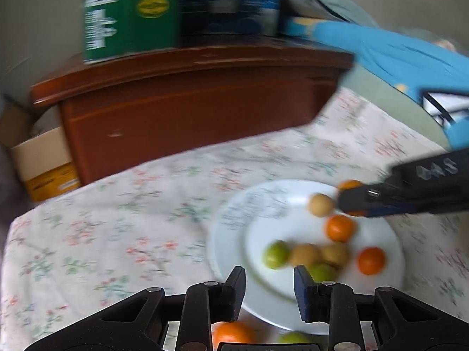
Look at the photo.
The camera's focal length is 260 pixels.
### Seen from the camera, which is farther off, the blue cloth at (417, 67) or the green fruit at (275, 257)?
The blue cloth

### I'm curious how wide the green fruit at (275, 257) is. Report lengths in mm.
22 millimetres

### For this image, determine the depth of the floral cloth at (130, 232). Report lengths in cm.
26 centimetres

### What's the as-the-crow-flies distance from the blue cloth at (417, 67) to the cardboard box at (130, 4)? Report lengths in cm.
39 centimetres

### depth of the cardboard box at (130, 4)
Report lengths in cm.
19 centimetres

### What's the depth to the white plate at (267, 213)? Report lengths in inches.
12 inches

